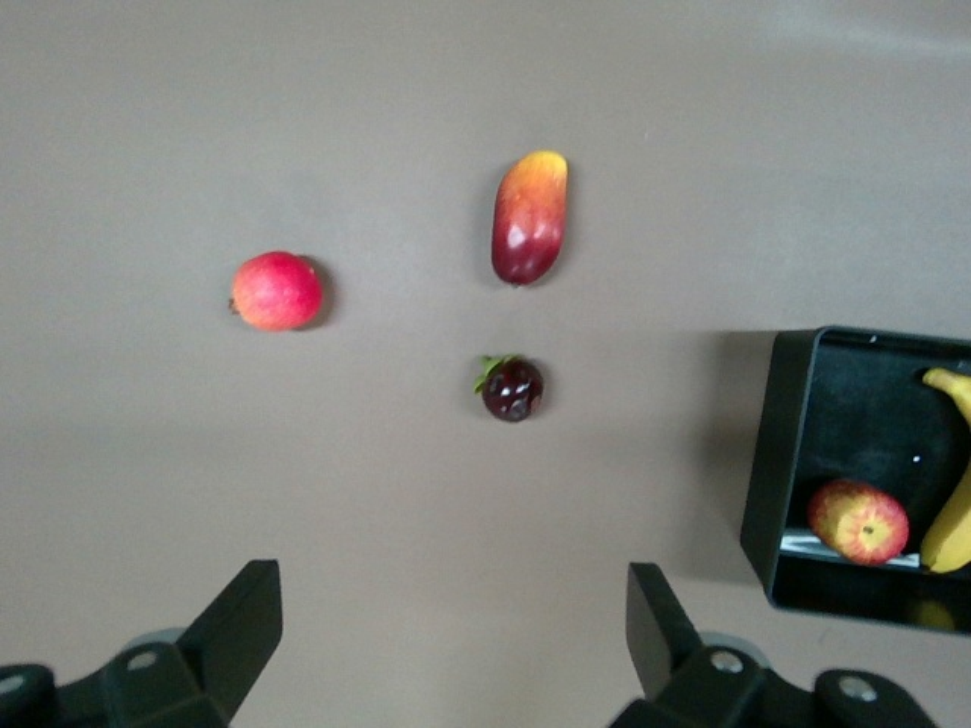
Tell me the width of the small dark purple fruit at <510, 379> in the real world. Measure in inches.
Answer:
2.5 inches
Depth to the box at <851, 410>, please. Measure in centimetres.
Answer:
56.0 centimetres
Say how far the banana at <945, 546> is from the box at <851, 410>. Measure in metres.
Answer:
0.146 metres
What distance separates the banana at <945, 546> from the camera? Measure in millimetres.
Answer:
538 millimetres
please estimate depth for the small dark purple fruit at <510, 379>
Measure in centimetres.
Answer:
53.6 centimetres
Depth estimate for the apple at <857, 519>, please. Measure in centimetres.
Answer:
50.9 centimetres
